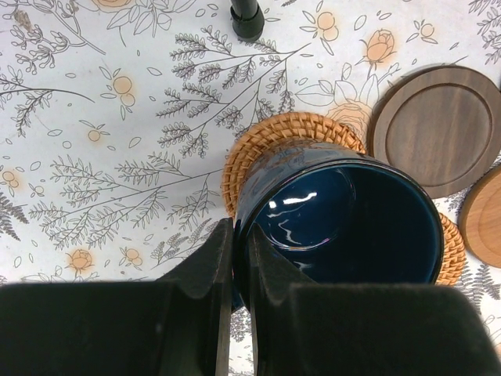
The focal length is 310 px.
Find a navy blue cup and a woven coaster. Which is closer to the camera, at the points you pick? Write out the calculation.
Navy blue cup: at (345, 215), depth ≈ 19.9 cm
Woven coaster: at (455, 252), depth ≈ 23.4 cm
Depths: 19.9 < 23.4
Closer to the camera: navy blue cup
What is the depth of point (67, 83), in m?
0.208
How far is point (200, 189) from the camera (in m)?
0.230
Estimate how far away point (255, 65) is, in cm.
20.0
